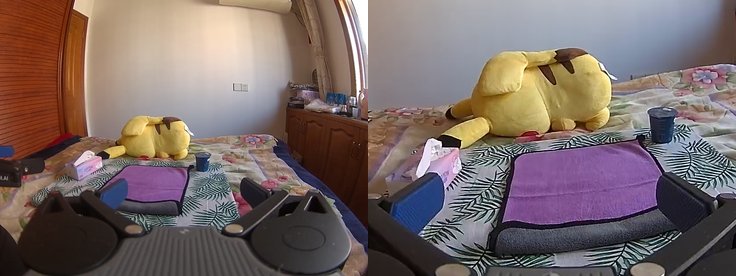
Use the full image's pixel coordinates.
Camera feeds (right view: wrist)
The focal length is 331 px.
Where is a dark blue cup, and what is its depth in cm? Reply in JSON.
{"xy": [661, 125], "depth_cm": 67.1}
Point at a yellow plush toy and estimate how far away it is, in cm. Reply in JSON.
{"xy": [545, 98], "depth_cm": 85.2}
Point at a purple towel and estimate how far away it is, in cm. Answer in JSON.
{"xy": [581, 178], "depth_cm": 57.3}
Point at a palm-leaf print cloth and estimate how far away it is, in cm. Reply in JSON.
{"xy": [691, 165], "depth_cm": 57.5}
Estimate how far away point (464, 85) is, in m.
1.872
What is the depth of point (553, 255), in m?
0.391
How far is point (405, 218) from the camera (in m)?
0.102
